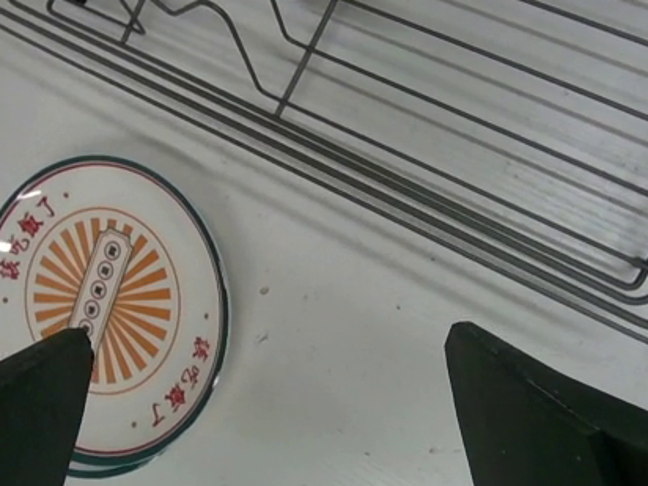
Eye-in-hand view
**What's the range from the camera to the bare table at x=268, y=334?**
The bare table at x=268, y=334 sits about 34.8 cm away.

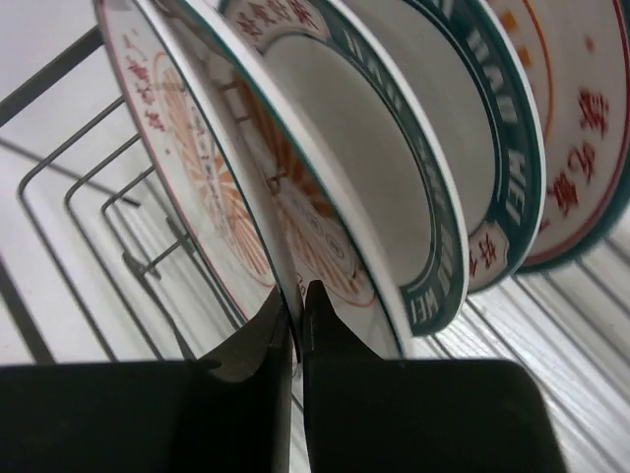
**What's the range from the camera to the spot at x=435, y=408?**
The spot at x=435, y=408 sits about 3.1 cm away.

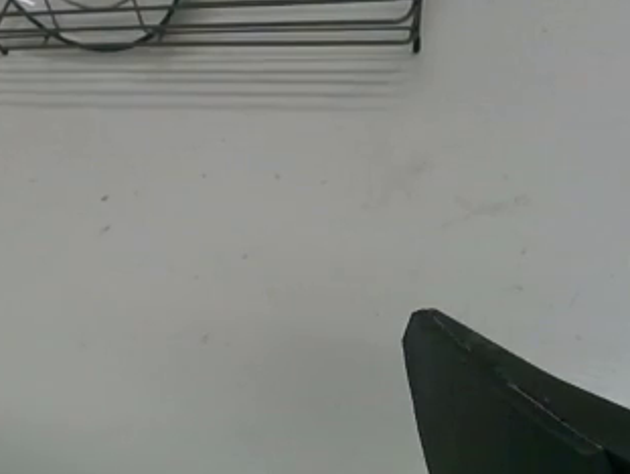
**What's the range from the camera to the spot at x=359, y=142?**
The spot at x=359, y=142 sits about 54.3 cm away.

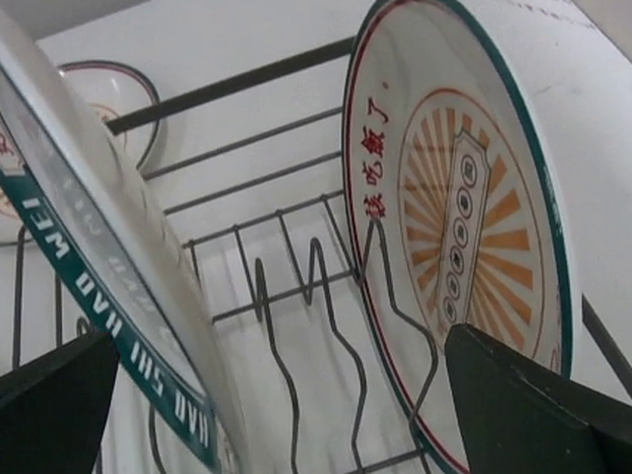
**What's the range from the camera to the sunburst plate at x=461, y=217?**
The sunburst plate at x=461, y=217 sits about 23.4 cm away.

